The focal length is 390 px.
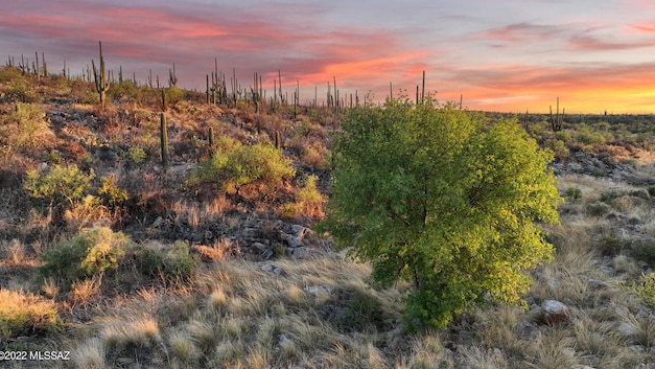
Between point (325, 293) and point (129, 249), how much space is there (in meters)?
4.40

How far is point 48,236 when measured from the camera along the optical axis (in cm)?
934

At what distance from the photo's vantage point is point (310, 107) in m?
60.9

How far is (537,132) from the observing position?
117ft

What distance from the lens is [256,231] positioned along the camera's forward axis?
413 inches

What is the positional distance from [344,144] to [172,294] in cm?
419

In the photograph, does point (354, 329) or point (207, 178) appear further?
point (207, 178)

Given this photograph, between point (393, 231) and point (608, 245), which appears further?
point (608, 245)

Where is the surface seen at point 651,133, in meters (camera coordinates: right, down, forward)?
(33.36, -5.28, 39.54)

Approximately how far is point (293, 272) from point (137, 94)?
95.7ft

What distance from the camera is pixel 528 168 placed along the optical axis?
15.0 ft

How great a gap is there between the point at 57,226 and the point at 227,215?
4220 millimetres

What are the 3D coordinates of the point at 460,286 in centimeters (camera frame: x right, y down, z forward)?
(168, 130, 488)

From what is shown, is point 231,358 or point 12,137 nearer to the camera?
point 231,358

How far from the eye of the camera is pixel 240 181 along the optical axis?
13.3 metres

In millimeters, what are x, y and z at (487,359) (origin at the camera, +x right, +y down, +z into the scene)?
(1979, 2159, 4764)

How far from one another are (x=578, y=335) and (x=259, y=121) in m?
26.1

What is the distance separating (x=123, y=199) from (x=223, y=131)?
12982 millimetres

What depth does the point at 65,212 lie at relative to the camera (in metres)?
10.2

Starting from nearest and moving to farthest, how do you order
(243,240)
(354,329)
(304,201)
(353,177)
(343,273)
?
(353,177) → (354,329) → (343,273) → (243,240) → (304,201)

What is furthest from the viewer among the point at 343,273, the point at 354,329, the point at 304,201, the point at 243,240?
the point at 304,201

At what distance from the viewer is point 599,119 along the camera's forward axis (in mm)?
63761

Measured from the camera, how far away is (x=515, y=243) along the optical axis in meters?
5.01
